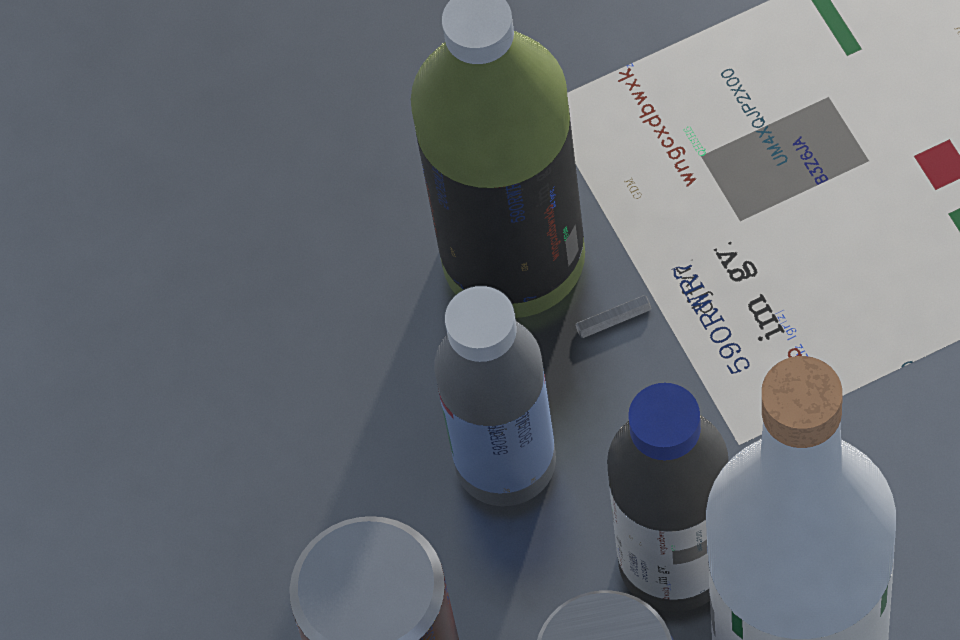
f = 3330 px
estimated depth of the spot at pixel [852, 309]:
158 centimeters.
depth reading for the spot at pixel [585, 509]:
155 centimeters.
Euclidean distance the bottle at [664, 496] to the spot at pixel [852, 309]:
21 centimeters.
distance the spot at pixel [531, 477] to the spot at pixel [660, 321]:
11 centimeters.
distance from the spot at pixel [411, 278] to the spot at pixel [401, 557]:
23 centimeters.
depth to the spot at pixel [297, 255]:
162 centimeters.
